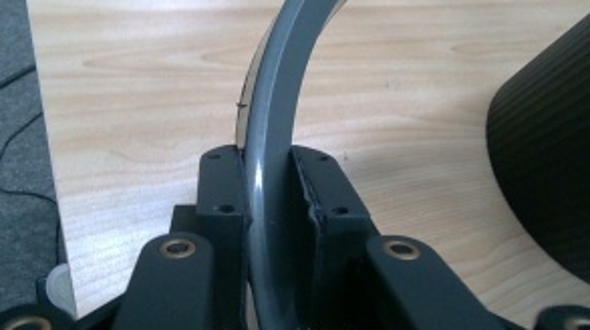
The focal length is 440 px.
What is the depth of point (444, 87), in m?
0.342
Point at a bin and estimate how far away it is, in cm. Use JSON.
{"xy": [582, 182], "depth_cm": 26.7}
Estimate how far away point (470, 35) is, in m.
0.375
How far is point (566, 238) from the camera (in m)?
0.288
